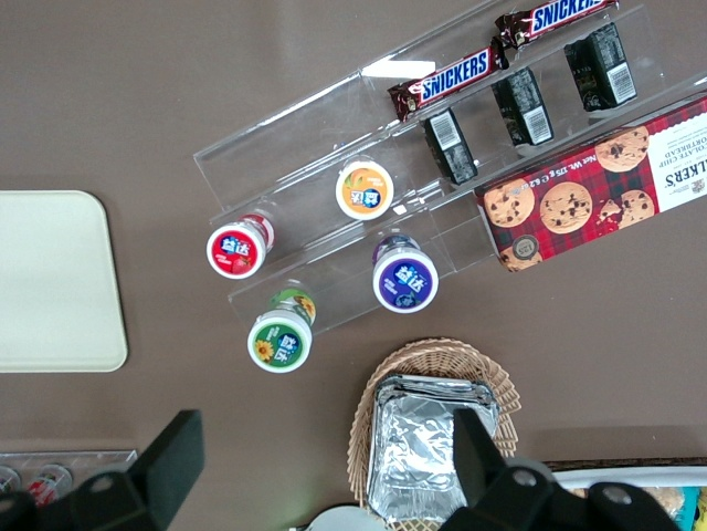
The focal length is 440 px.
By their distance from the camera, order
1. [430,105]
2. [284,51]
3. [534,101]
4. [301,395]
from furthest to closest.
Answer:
[301,395] > [284,51] > [430,105] > [534,101]

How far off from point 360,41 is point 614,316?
499mm

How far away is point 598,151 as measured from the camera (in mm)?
396

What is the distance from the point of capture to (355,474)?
62.3 cm

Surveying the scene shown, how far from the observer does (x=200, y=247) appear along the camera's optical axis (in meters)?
0.59

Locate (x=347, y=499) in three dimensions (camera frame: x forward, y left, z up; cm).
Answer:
(68.1, 2.0, -36.7)

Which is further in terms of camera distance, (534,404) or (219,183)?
(534,404)

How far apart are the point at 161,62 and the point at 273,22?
0.470 ft

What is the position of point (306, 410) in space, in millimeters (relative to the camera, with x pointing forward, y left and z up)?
(647, 79, -219)

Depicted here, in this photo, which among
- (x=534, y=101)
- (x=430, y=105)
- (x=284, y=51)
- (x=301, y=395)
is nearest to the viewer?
(x=534, y=101)

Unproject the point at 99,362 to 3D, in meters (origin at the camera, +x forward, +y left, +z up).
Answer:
(0.626, 0.369, -0.142)

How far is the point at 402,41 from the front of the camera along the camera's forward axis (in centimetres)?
52.4

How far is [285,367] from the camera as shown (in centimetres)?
38.4

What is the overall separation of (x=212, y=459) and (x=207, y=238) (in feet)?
1.11

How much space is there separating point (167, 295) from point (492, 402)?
45.8 cm

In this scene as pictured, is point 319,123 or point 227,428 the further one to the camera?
point 227,428

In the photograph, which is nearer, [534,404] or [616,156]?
[616,156]

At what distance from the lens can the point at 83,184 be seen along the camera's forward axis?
0.57m

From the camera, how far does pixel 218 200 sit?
0.57 m

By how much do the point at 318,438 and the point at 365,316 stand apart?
0.675 feet

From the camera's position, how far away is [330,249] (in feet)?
1.77

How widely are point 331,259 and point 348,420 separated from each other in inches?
9.95

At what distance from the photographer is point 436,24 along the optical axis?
0.52m
